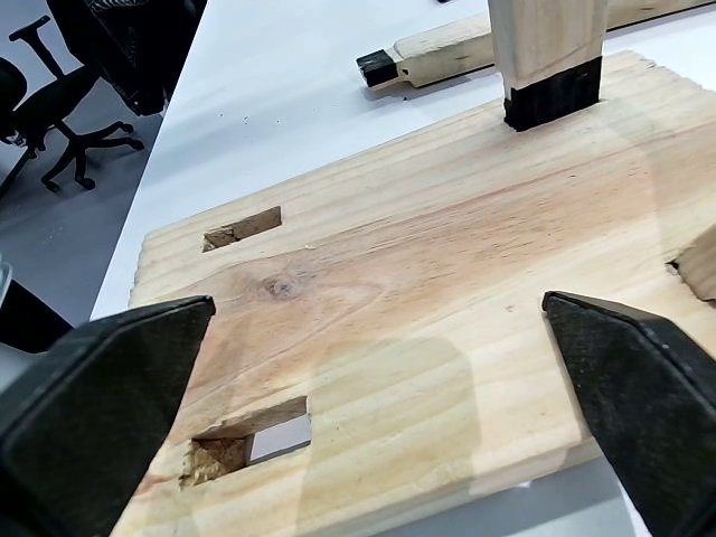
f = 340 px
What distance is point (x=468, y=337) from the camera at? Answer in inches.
3.8 inches

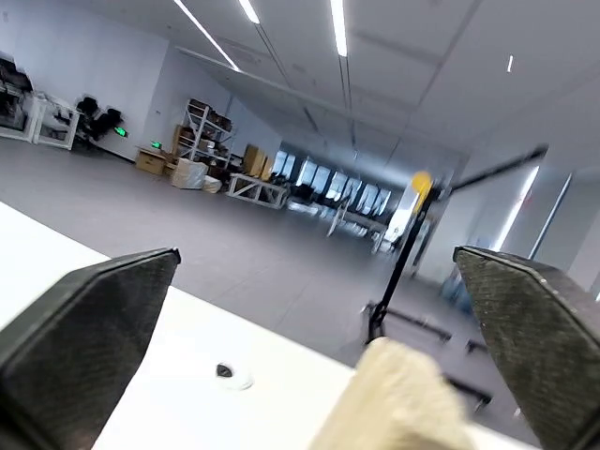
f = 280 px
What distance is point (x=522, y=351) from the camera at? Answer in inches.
2.6 inches

